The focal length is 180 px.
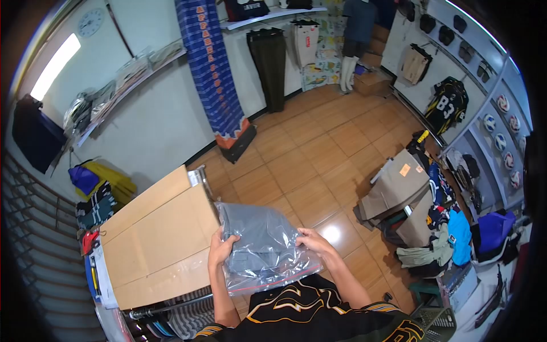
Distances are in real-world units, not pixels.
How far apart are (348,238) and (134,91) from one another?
7.626 ft

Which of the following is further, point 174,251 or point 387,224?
point 387,224

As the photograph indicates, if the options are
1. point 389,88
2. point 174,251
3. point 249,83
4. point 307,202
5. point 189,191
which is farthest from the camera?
point 389,88

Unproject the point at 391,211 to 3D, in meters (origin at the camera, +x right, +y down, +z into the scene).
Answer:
(0.930, 0.275, 1.084)

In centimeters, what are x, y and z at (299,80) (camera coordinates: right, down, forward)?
(37.4, -122.7, 201.6)

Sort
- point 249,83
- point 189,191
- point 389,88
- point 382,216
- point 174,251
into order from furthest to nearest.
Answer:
point 389,88, point 249,83, point 382,216, point 189,191, point 174,251

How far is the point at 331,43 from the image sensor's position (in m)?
1.724

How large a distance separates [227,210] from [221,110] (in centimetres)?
122.1

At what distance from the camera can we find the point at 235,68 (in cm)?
154.8

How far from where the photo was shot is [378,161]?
5.310 feet

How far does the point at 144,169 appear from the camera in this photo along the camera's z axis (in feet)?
5.648

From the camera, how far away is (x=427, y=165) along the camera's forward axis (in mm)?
1002

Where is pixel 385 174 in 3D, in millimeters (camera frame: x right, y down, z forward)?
(855, -6, 1095)

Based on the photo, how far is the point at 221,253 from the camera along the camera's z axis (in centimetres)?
44.4

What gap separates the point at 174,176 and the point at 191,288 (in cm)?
47.5

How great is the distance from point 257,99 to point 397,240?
2.060m

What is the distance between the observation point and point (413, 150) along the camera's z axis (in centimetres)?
113.5

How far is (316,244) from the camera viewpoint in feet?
1.540

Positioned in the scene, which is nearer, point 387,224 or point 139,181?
point 387,224

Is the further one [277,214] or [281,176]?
[281,176]

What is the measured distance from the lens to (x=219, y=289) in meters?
0.396

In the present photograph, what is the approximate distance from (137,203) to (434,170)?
202.7cm

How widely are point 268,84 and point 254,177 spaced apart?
0.961 m
